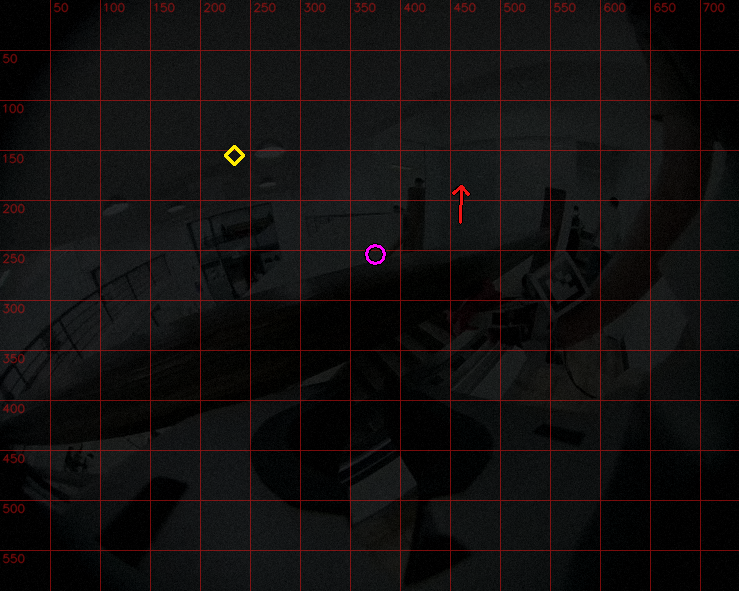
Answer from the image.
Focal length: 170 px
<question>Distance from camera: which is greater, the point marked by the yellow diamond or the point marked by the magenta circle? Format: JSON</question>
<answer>{"result": "point marked by the yellow diamond"}</answer>
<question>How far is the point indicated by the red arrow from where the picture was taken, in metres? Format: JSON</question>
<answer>{"result_m": 3.03}</answer>
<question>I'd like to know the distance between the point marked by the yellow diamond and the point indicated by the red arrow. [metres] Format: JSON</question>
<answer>{"result_m": 6.04}</answer>
